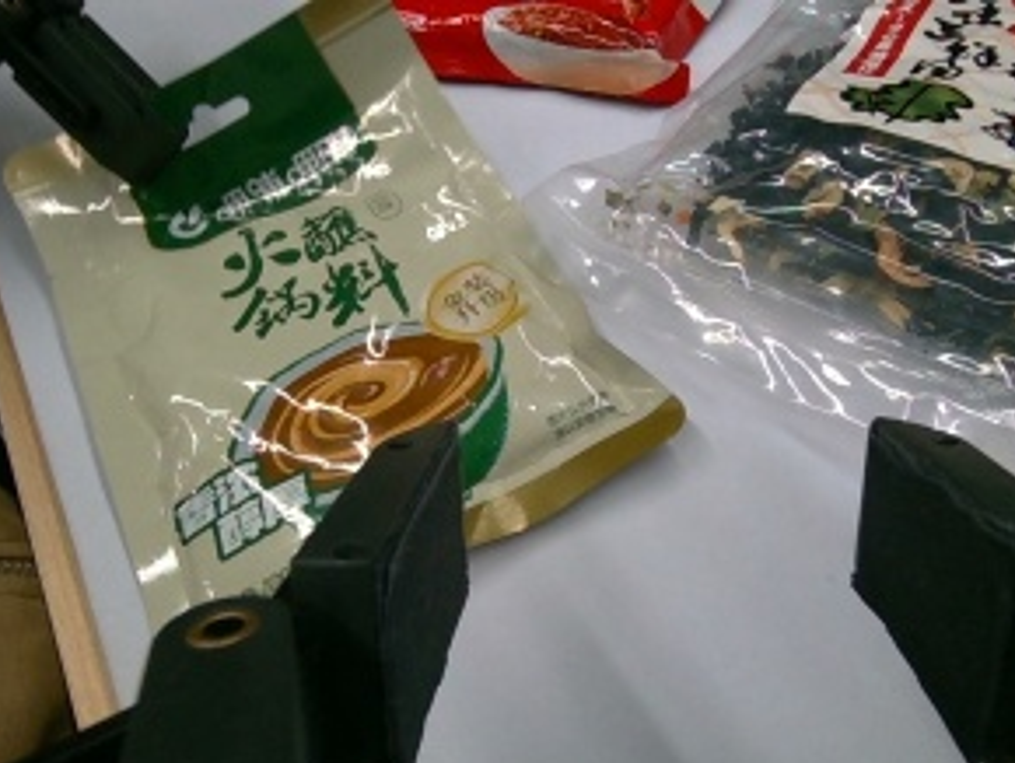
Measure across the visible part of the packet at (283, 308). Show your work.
True size ≈ 13.5 cm
Edge pixels: (76, 377), (531, 227)
Size in pixels = √((531 - 76)² + (377 - 227)²) = 479 px
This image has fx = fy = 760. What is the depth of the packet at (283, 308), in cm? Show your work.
Depth = focal length · true size / size in pixels = 760 · 13.5 / 479 = 21.4 cm
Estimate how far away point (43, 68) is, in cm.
22.3
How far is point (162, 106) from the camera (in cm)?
23.7
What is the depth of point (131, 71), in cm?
23.4
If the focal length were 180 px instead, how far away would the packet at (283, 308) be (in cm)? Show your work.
Depth = focal length · true size / size in pixels = 180 · 13.5 / 479 = 5.1 cm
